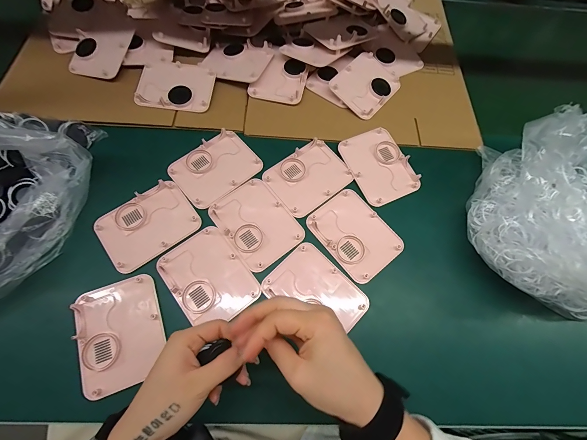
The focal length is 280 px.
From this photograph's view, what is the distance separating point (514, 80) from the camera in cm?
97.6

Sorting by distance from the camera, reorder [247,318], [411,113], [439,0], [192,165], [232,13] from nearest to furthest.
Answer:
[247,318], [192,165], [411,113], [232,13], [439,0]

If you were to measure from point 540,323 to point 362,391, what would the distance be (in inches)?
13.27

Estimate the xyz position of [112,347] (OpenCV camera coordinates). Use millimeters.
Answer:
(-222, 157, 345)

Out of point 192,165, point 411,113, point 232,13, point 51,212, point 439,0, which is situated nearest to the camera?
point 51,212

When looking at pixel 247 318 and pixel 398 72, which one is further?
pixel 398 72

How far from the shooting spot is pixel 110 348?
0.344 m

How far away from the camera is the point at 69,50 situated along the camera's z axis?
1.685ft

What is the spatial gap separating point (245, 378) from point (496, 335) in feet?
1.132

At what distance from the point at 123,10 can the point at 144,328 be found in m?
0.595

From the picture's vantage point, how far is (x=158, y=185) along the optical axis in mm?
423

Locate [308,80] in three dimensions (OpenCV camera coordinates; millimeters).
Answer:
(28, -259, 519)

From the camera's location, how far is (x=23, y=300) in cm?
37.1

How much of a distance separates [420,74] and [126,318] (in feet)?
2.127

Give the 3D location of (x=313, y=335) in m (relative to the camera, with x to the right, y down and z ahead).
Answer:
(0.016, 0.093, 0.227)

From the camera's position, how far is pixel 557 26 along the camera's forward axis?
2.696ft

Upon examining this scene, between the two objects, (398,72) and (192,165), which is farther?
(398,72)

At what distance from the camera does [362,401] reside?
0.219 metres

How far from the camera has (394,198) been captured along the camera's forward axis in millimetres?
444

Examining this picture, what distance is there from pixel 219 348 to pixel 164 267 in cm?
16.5

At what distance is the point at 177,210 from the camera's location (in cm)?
41.5

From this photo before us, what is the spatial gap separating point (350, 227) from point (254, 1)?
479 mm

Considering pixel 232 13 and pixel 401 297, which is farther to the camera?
pixel 232 13
